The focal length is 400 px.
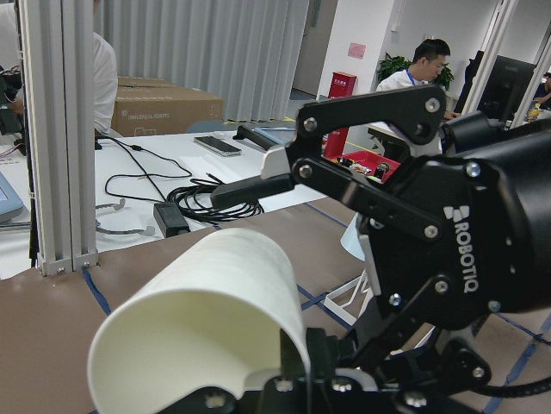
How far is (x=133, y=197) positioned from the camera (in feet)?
2.986

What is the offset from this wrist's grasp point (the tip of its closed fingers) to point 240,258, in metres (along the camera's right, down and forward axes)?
(-0.027, -0.038, -0.002)

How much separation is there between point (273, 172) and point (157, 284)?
66 mm

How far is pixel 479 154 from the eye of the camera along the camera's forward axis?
164 millimetres

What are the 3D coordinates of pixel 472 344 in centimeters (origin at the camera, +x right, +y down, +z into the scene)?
(9.1, 6.3, 18.6)

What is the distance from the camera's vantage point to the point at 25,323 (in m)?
0.436

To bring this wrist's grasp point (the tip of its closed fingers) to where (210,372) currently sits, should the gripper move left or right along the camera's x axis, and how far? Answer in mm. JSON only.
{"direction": "left", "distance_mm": 42}

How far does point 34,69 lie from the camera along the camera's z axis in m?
0.391

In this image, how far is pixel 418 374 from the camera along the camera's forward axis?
0.192 m

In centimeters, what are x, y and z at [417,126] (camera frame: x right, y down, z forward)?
(5.7, -3.4, 16.3)

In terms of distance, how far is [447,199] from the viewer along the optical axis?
0.165 metres

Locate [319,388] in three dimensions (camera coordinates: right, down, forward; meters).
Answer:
(0.012, 0.052, 0.116)

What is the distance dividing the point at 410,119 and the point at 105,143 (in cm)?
116.8

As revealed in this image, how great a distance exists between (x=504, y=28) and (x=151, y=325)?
1.311 meters

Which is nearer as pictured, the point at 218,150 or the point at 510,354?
the point at 510,354

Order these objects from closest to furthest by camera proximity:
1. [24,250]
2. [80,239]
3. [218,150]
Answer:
1. [80,239]
2. [24,250]
3. [218,150]

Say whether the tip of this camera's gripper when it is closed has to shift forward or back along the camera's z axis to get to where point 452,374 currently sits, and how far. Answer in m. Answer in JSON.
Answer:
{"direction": "forward", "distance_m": 0.023}

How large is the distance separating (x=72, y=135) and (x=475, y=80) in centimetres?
115.0

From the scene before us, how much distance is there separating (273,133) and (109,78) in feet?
2.077

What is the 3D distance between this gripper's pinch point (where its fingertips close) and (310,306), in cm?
40.5

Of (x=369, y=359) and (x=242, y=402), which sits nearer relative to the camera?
(x=242, y=402)

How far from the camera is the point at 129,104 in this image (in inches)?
107.38

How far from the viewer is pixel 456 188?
0.537 feet

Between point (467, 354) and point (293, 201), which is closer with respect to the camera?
point (467, 354)

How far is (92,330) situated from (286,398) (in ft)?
1.335

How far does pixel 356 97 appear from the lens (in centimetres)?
16.2

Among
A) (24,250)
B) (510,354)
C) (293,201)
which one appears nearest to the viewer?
(510,354)
